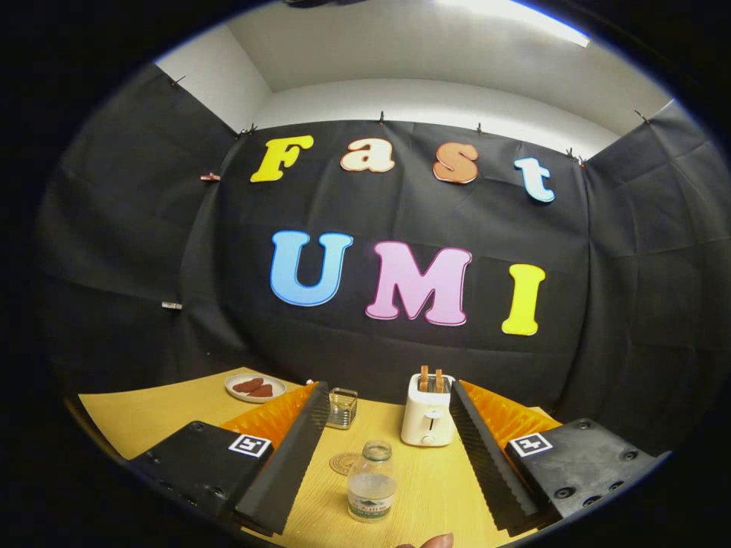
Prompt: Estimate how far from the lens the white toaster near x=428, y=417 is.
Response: About 40.4 centimetres.

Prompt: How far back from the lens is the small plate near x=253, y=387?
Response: Maybe 63.5 centimetres.

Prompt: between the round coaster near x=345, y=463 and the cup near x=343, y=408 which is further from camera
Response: I think the cup.

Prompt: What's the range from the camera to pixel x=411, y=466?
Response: Approximately 32.7 centimetres.

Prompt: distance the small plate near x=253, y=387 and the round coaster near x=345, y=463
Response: Straight line: 42.4 centimetres.

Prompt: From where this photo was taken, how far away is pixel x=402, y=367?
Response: Its depth is about 75.8 centimetres.

